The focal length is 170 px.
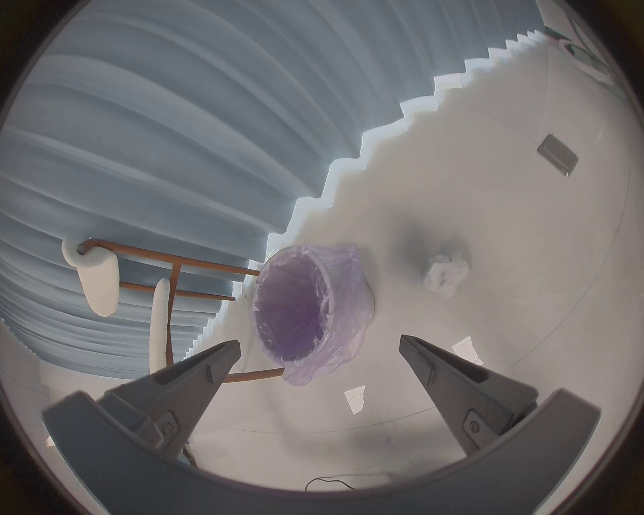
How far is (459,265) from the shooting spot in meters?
0.307

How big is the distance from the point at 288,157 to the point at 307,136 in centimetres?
10.9

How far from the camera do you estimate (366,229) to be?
0.527 meters

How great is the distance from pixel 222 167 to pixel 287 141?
0.219 metres

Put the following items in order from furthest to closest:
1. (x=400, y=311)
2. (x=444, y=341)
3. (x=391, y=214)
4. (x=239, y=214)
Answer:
(x=239, y=214)
(x=391, y=214)
(x=400, y=311)
(x=444, y=341)

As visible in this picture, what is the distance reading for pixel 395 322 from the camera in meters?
0.406

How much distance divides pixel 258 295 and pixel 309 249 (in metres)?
0.192

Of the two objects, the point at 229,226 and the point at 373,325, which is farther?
the point at 229,226

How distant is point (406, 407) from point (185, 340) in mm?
1784

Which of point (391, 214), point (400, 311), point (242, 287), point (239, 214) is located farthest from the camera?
point (242, 287)

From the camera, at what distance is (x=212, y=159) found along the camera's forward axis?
0.430 metres

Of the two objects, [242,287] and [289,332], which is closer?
[289,332]

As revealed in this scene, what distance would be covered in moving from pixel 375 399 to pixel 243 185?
76.8 cm

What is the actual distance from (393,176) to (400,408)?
0.665 m

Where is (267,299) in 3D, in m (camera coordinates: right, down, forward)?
(-0.134, 0.101, 0.413)

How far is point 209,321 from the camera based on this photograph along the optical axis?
3.832ft

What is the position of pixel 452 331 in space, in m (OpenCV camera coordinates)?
(0.294, 0.164, 0.316)

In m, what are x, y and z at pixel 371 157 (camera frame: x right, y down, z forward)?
(0.181, -0.363, 0.564)

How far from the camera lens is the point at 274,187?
62.2 cm

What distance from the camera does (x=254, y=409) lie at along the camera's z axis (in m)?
0.704

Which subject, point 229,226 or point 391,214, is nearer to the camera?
point 391,214

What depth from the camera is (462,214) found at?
1.162 feet

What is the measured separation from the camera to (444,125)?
0.404 metres
